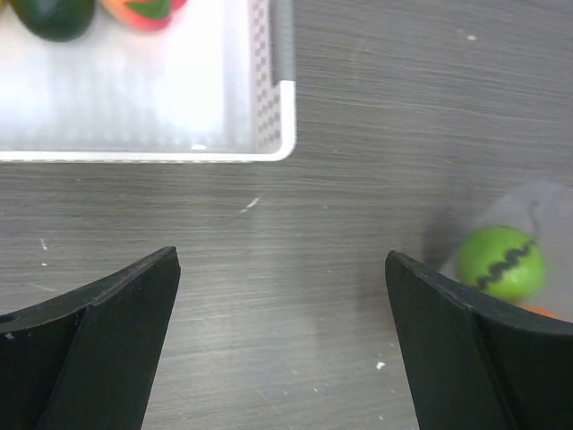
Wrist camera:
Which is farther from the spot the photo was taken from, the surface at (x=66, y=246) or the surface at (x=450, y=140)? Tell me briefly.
The surface at (x=450, y=140) is further away.
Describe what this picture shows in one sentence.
Two dark gripper fingers reach over a worn grey wooden surface, with part of a white basket holding colourful items at the upper left and a round green object in a pale container at the right.
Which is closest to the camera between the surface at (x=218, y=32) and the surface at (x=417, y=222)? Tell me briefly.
The surface at (x=218, y=32) sits closer.
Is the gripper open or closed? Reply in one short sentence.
The gripper is open.
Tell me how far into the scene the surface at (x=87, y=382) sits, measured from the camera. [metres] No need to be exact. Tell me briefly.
Roughly 0.08 m.
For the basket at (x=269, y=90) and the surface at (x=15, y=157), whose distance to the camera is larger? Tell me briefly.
That would be the basket at (x=269, y=90).
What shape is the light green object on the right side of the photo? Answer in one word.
Round
